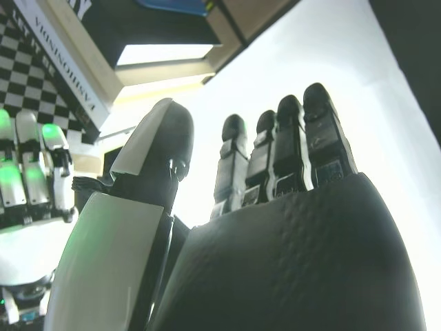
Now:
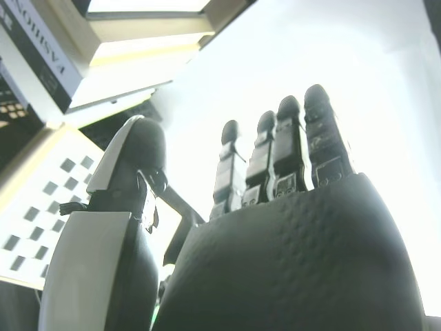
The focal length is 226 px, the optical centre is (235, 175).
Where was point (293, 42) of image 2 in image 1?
[282, 79]
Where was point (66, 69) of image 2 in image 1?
[96, 107]
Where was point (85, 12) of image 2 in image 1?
[114, 66]
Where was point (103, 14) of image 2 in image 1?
[127, 65]
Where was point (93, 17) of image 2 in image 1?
[119, 68]
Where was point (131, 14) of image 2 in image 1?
[147, 64]
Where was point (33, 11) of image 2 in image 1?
[72, 63]
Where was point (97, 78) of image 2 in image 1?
[119, 113]
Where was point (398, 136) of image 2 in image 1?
[381, 156]
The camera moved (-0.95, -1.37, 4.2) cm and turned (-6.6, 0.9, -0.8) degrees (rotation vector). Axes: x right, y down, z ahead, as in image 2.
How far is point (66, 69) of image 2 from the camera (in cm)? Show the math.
In image 1: (96, 107)
Lens distortion: small
With the camera's turn undone = (96, 107) rotated by (6.6, -0.9, 0.8) degrees = (86, 74)
Parallax in x = 86 - 66 = 20 px
Pixels from centre = 86 - 235 = -149 px
Depth = (focal length × move right - pixels from centre × move ahead) / parallax = (226 × (-0.95) - (-149) × 4.2) / 20 = (-214.7 - (-625.8)) / 20 = 411.1 / 20 = 20.6 cm
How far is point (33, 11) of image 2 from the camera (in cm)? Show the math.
In image 1: (72, 63)
Lens distortion: too large to triangulate
Depth by eye ≈ 18.2 cm
